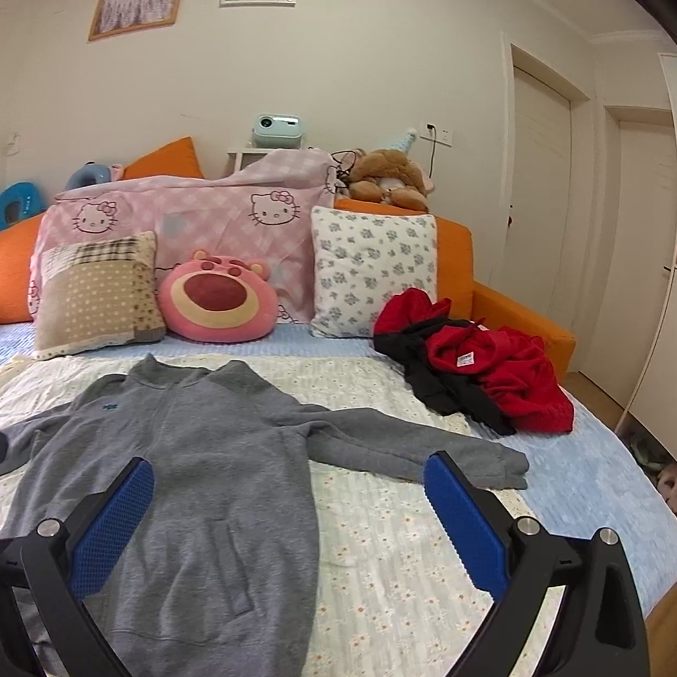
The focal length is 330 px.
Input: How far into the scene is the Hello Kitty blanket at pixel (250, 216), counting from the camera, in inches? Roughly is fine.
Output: 39in.
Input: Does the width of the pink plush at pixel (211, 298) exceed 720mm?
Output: No.
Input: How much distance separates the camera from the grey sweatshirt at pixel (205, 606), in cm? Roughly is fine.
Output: 26cm.
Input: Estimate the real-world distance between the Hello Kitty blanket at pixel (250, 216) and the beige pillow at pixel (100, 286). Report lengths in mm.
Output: 513mm.
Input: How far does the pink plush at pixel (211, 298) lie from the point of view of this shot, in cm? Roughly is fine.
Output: 85cm.
